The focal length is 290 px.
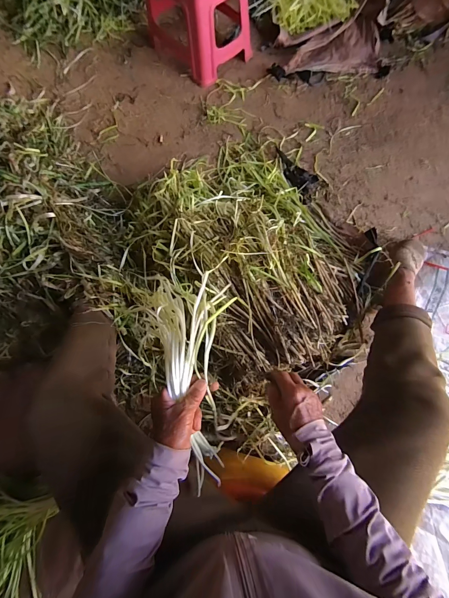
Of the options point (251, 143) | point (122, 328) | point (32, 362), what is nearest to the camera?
point (122, 328)

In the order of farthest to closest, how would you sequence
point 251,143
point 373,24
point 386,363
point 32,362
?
1. point 373,24
2. point 251,143
3. point 32,362
4. point 386,363

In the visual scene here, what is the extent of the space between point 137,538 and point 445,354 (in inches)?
32.64

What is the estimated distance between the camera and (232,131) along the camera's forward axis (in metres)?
0.988

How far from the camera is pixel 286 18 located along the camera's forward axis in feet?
3.547

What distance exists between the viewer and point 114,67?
1087 mm

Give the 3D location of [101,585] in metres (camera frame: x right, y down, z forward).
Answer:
(-0.128, 0.299, 0.299)

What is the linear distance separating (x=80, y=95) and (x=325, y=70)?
0.891 m

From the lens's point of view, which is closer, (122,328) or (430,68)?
(122,328)

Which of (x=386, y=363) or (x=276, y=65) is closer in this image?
(x=386, y=363)

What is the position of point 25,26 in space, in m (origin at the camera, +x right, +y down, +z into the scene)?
(-0.776, -1.061, 1.119)

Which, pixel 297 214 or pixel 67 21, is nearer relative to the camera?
pixel 297 214

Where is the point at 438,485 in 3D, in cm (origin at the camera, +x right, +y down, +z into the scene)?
(45.6, 39.8, 61.3)

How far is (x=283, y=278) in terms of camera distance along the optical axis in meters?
0.662

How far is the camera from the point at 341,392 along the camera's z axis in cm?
74.7

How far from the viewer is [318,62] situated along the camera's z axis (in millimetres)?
1048

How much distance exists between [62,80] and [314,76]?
0.922 metres

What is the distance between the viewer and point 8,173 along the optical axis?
761 millimetres

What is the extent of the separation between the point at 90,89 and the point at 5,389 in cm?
105.7

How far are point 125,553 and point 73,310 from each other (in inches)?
22.11

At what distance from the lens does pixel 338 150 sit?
3.129 ft

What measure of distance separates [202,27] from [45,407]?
113.8 cm

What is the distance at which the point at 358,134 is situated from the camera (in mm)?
966
